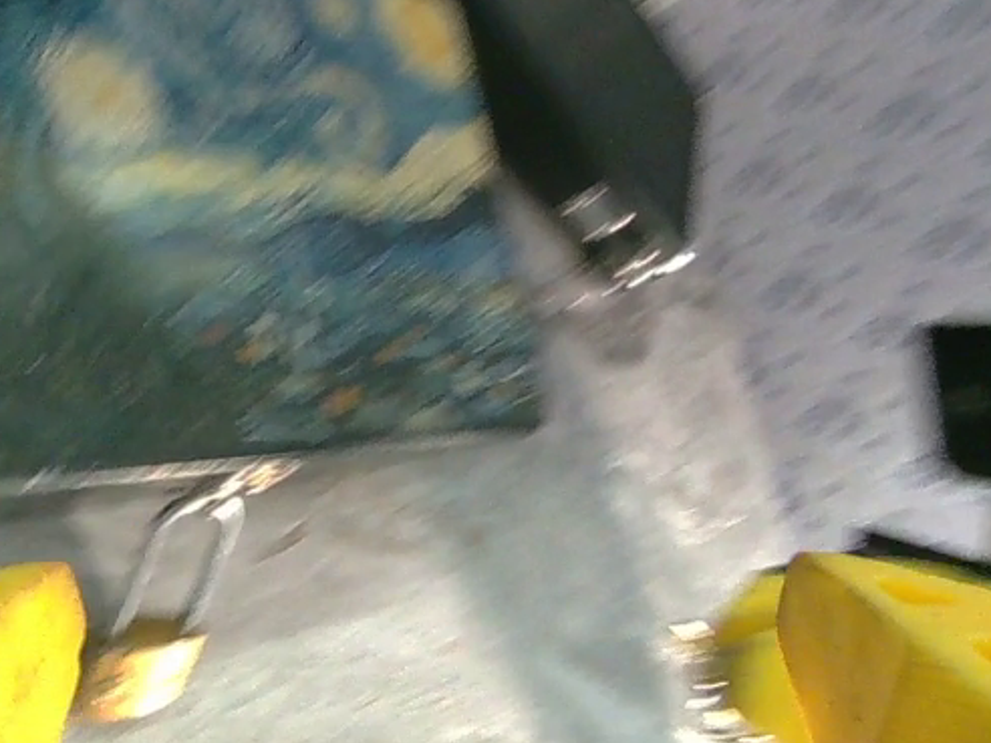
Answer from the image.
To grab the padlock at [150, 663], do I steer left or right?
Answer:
Left, I think.
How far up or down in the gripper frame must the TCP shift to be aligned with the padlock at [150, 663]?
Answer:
Shift 110 millimetres down.
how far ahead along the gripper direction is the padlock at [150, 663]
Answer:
Looks like 83 millimetres.
